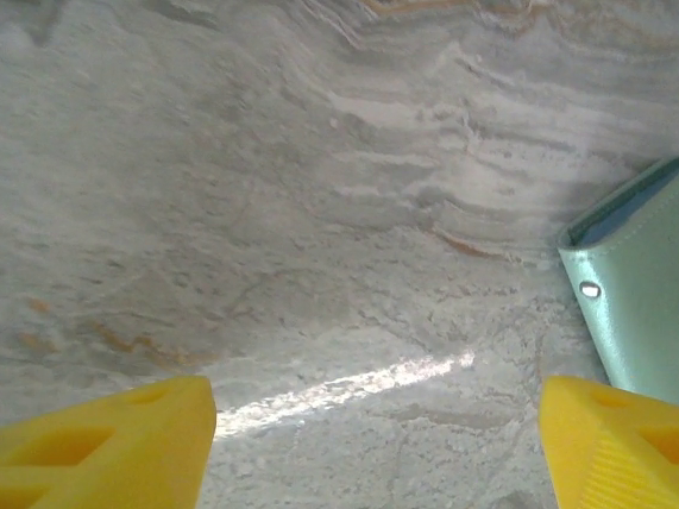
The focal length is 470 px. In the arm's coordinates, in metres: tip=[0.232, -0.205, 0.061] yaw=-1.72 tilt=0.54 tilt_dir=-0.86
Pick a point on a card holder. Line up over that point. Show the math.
Card holder: pixel (674, 297)
Going straight down, the gripper lands at: (316, 338)
Offset right in the image ≈ 0.120 m
Offset up in the image ≈ 0.007 m
Image right, in the arm's axes = (cos(yaw), sin(yaw)) = (cos(-1.72), sin(-1.72)) = (-0.149, -0.989)
Image up, in the arm's axes = (-sin(yaw), cos(yaw)) = (0.989, -0.149)
Move = offset right · image right + offset up · image up = 0.120 · (-0.149, -0.989) + 0.007 · (0.989, -0.149) = (-0.011, -0.120) m
Goal = tip + move = (0.232, -0.205) + (-0.011, -0.120) = (0.221, -0.325) m
Length of the move = √((-0.011)² + (-0.120)²) = 0.121 m
Lined up already (within 0.02 m)? 0.121 ≥ 0.02, so no
